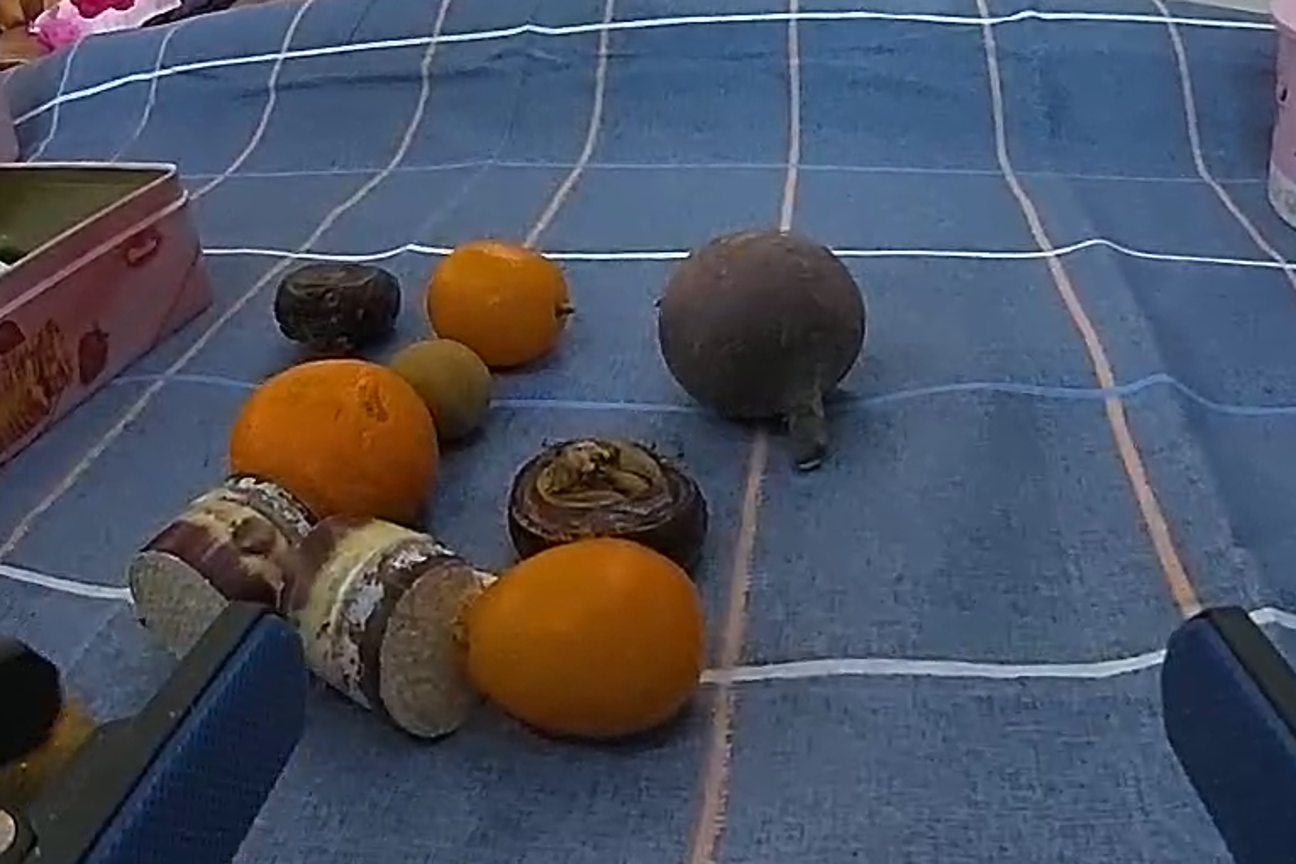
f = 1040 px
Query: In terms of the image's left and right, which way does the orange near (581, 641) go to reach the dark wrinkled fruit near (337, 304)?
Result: Left.
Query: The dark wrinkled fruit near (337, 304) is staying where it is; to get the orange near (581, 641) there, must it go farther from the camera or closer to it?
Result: Farther.
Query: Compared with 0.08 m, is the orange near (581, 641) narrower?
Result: Yes.
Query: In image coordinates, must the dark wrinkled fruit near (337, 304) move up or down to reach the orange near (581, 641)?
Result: Down.
